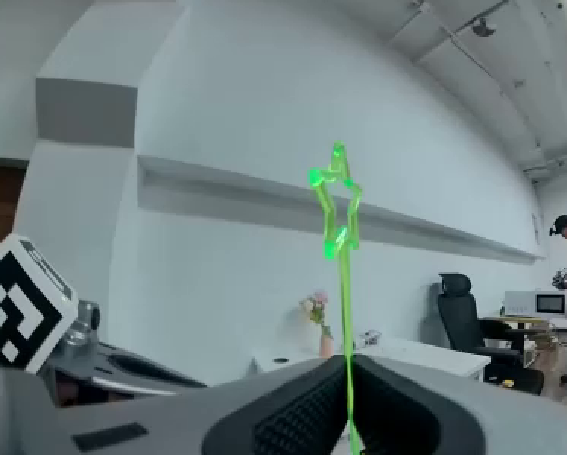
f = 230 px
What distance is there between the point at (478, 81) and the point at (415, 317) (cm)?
The distance is about 263.8 centimeters.

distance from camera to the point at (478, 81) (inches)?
I'd say 67.6 inches.

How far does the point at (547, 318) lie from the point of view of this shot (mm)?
It's roughly 1005 millimeters from the lens.

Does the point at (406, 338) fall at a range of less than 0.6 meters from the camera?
No.

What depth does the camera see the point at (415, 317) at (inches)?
The depth is 50.2 inches.

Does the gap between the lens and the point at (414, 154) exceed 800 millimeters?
Yes.

